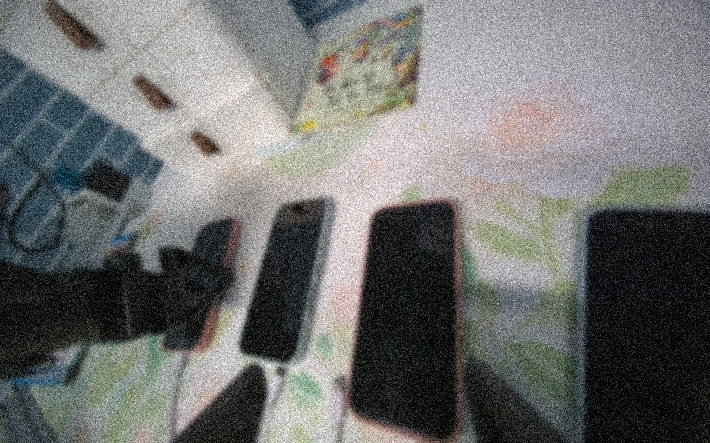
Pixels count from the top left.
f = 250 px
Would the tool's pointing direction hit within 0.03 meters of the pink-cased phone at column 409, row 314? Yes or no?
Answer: no
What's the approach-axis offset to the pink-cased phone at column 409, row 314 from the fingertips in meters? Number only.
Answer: 0.07
